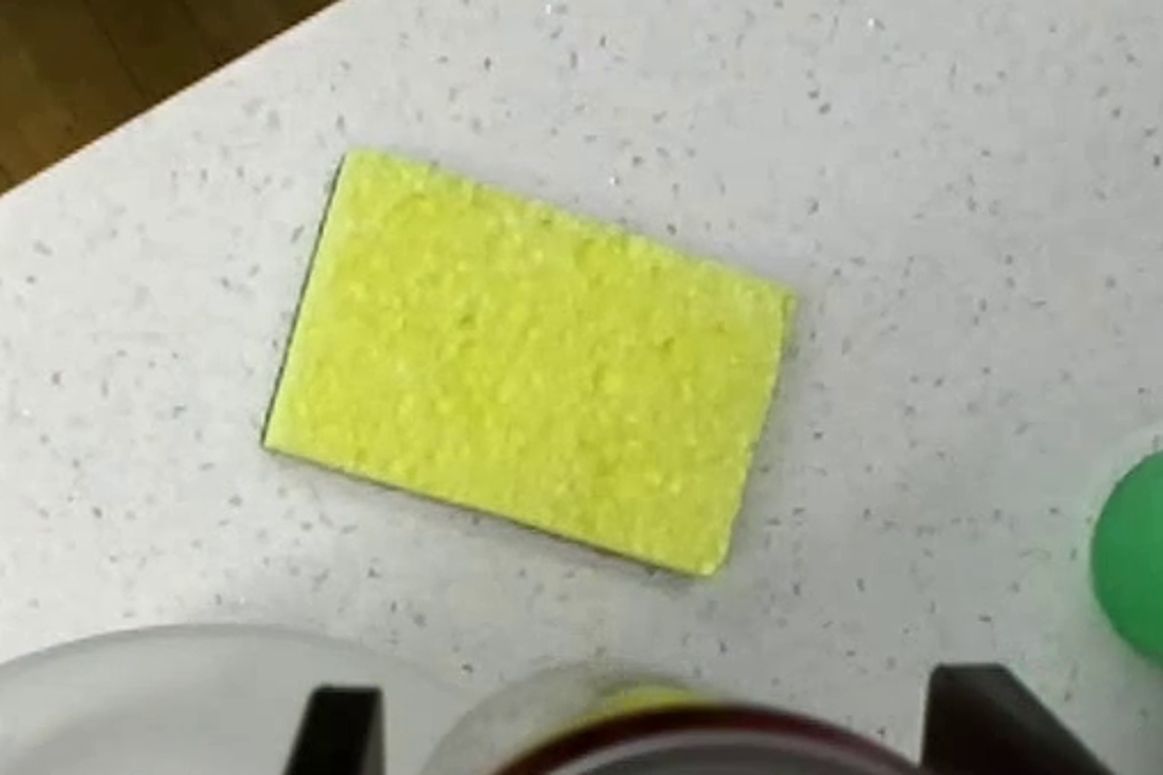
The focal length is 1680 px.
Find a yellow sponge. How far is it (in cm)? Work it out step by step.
Position in the image: (528, 372)
Edges: (303, 294), (758, 430)
Apparent size = sqrt((758 - 303)^2 + (430 - 294)^2) = 475 px
Real size ≈ 11.1 cm
Depth = focal length * real size / apparent size = 1680 * 11.1 / 475 = 39.3 cm
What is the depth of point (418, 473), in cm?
37.9
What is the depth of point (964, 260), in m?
0.42
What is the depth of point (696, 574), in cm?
40.9
